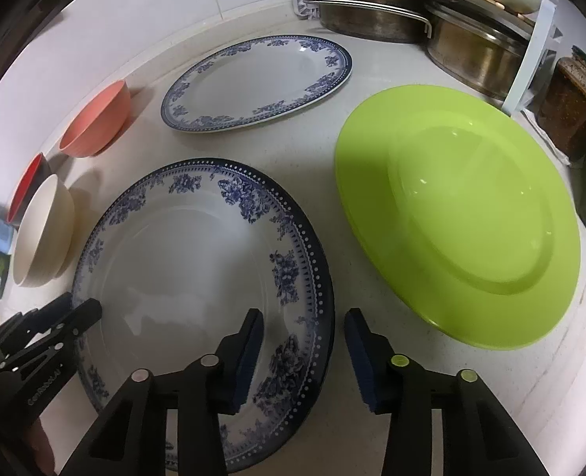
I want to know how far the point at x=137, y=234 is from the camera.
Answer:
15.7 cm.
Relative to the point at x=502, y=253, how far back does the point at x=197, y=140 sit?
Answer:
7.9 cm.
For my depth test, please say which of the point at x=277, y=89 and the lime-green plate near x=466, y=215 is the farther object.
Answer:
The point at x=277, y=89.
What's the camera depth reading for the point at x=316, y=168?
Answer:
15.8 cm.
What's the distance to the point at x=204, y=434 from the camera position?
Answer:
4.4 cm.
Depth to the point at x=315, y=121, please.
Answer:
17.7 cm.
